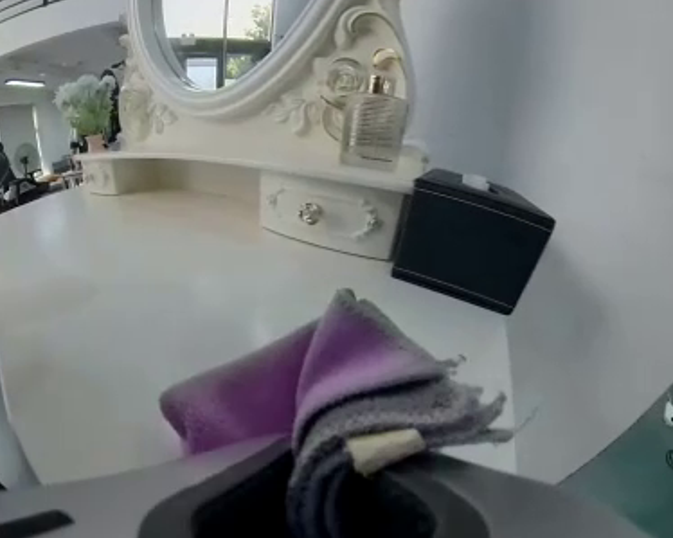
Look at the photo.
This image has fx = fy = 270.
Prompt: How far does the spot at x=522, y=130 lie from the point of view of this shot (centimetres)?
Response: 41.2 centimetres.

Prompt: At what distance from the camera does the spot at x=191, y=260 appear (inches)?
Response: Its depth is about 10.5 inches.

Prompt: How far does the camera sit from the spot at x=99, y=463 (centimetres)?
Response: About 8.6 centimetres.

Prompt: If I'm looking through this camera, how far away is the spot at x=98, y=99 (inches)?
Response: That's 19.7 inches.

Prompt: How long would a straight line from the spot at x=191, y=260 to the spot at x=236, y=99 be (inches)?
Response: Close to 11.6 inches.

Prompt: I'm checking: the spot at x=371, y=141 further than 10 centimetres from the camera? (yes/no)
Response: yes

